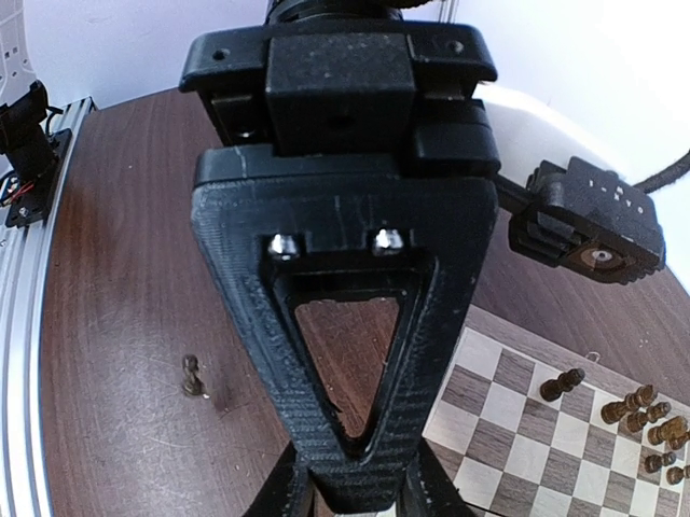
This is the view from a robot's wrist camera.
In this image, the depth of pixel (95,404) is roughly 22.3 centimeters.
In this image, the depth of pixel (371,350) is roughly 27.6 centimeters.
In this image, the depth of pixel (631,296) is roughly 32.5 centimeters.
In this image, the depth of pixel (544,374) is roughly 24.4 centimeters.
In this image, the depth of pixel (210,504) is roughly 19.4 centimeters.
In this image, the depth of pixel (562,341) is roughly 28.9 centimeters.
